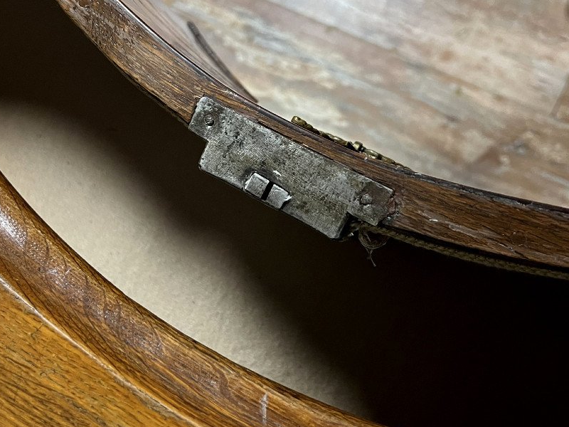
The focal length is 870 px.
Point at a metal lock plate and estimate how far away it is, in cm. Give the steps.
Position in the image: (284, 171)
Edge pixels: (190, 122), (382, 220)
Apparent size = √((382 − 190)² + (220 − 122)²) = 216 px
True size ≈ 6.8 cm
Depth = focal length × true size / apparent size = 870 × 6.8 / 216 = 27.4 cm
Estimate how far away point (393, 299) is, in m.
0.336
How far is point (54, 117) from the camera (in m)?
0.362
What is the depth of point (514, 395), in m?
0.323
